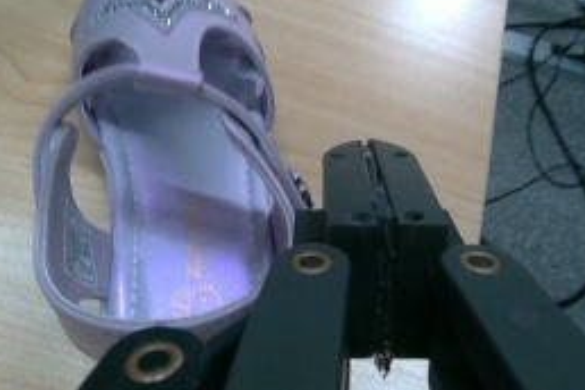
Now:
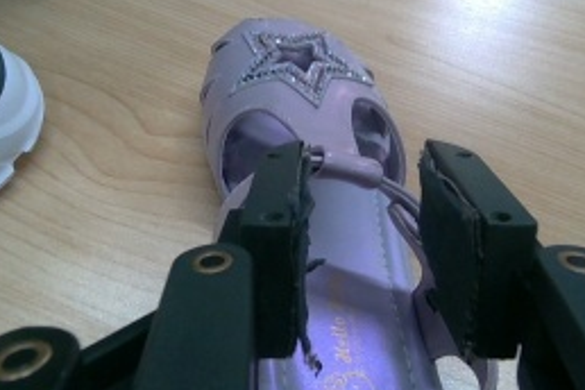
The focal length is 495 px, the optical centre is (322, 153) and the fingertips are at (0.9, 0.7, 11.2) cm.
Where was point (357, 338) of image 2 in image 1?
[209, 257]
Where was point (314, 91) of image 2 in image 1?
[165, 21]
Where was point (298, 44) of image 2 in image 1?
out of view
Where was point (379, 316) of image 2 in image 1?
[236, 236]
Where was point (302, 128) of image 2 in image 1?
[147, 52]
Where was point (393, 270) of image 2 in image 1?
[254, 195]
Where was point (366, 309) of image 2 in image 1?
[222, 230]
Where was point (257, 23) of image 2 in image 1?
out of view
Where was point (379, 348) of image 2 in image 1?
[232, 264]
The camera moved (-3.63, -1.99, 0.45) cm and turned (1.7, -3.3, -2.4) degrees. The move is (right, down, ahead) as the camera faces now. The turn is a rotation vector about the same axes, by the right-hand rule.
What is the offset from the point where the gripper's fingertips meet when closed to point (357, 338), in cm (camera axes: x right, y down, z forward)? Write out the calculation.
In image 1: (209, 257)
Lens distortion: small
Without the rotation = (209, 257) rotated by (-1.7, 3.3, 2.4) degrees = (233, 267)
Shift in x = 233 − 357 = -124 px
Pixels from centre = 233 − 322 = -89 px
Depth = (focal length × move right − pixels from centre × move ahead) / shift = (495 × (-3.63) − (-89) × 0.45) / (-124) = (-1796.85 − (-40.05)) / (-124) = -1756.8 / (-124) = 14.2 cm
Right of the camera = (x − centre x) × depth / focal length = (357 − 322) × 14.2 / 495 = 1.0 cm
Down from the camera = (y − centre y) × depth / focal length = (338 − 153) × 14.2 / 495 = 5.3 cm
From the fingertips = (right, down, depth) − fingertips = (1.0, 5.3, 14.2) − (0.9, 0.7, 11.2) = (0.1, 4.6, 3.0) cm
Between the fingers? no
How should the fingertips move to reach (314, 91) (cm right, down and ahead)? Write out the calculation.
In image 1: (165, 21)
Lens distortion: small
Without the rotation = (165, 21) rotated by (-1.7, 3.3, 2.4) degrees = (202, 33)
Shift in x = 202 − 314 = -112 px
Pixels from centre = 202 − 322 = -120 px
Depth = (focal length × move right − pixels from centre × move ahead) / shift = (495 × (-3.63) − (-120) × 0.45) / (-112) = (-1796.85 − (-54)) / (-112) = -1742.85 / (-112) = 15.6 cm
Right of the camera = (x − centre x) × depth / focal length = (314 − 322) × 15.6 / 495 = -0.3 cm
Down from the camera = (y − centre y) × depth / focal length = (91 − 153) × 15.6 / 495 = -2.0 cm
From the fingertips = (right, down, depth) − fingertips = (-0.3, -2.0, 15.6) − (0.9, 0.7, 11.2) = (-1.2, -2.7, 4.4) cm
Between the fingers? no
